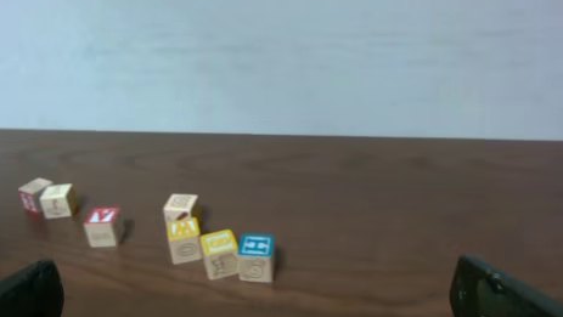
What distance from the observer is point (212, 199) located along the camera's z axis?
0.472m

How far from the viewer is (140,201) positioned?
1.552 feet

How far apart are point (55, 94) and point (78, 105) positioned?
4.6cm

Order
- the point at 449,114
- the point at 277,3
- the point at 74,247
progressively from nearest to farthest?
the point at 74,247 < the point at 277,3 < the point at 449,114

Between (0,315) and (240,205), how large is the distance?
0.388m

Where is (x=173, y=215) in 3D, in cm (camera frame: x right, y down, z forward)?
(-11.2, 5.9, 40.0)

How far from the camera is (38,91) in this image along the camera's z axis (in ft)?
2.150

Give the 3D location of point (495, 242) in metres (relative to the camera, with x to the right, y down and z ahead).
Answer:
(0.203, 0.080, 0.394)

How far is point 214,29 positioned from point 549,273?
481 mm

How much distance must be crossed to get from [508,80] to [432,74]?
98 millimetres

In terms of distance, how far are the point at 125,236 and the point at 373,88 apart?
15.15 inches

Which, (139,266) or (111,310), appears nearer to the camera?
(111,310)

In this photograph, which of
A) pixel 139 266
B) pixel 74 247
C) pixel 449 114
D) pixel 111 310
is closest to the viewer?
pixel 111 310

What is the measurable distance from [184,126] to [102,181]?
17.1 cm

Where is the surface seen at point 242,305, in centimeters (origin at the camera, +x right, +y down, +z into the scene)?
(-3.3, 12.2, 33.0)

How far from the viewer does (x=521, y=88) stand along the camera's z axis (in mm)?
552

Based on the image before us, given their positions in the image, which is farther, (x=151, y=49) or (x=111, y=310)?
(x=151, y=49)

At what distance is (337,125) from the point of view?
60.5cm

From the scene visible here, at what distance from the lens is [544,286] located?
344 mm

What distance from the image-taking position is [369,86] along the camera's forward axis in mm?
573

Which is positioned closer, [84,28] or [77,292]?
[77,292]

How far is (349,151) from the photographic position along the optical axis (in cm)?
57.1

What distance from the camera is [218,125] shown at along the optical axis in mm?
632
